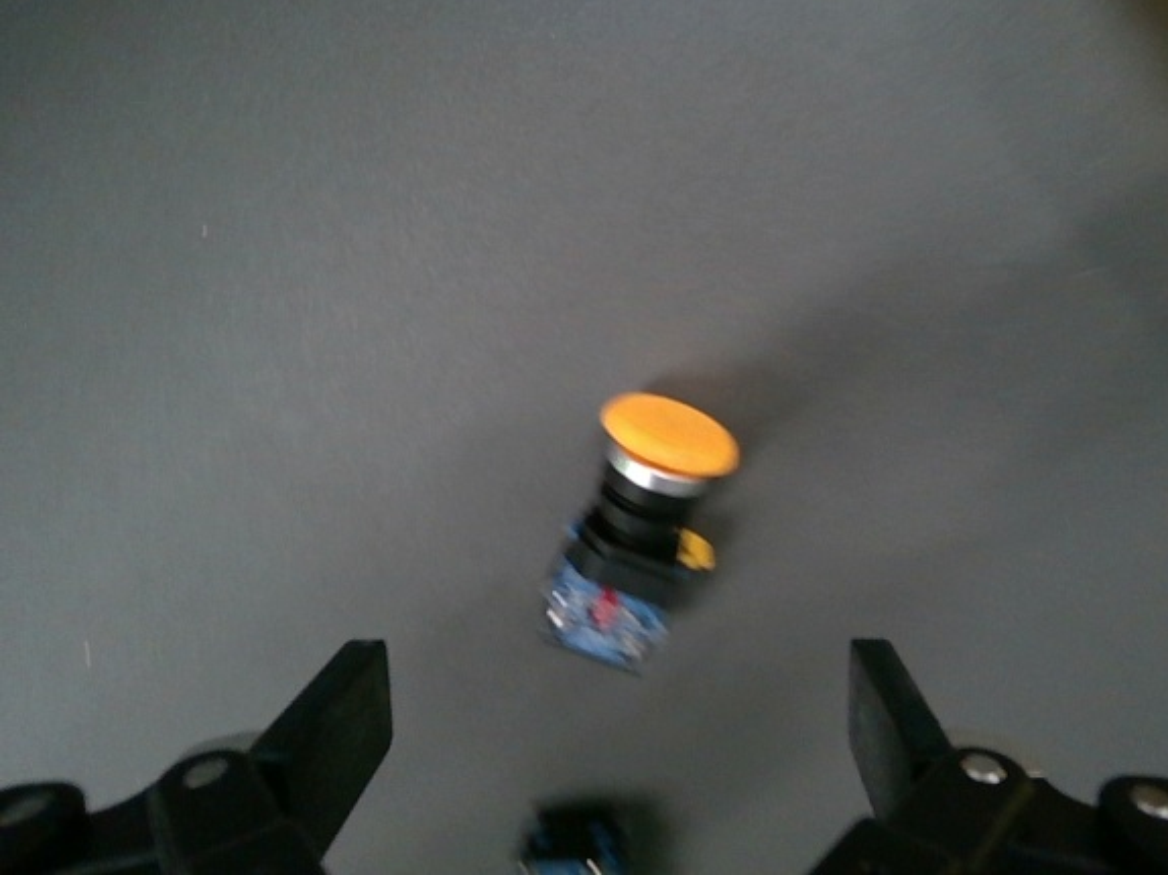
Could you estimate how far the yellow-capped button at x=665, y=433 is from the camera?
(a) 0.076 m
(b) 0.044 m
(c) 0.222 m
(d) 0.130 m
(c)

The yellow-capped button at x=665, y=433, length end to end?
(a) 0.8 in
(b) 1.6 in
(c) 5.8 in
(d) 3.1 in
(b)

